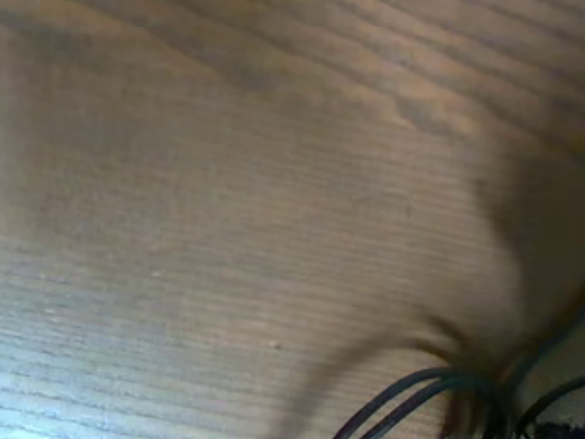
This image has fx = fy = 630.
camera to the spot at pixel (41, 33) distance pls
23.8 cm

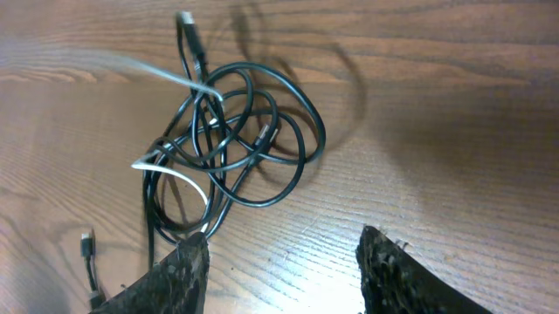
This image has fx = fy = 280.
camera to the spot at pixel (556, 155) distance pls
14.8 cm

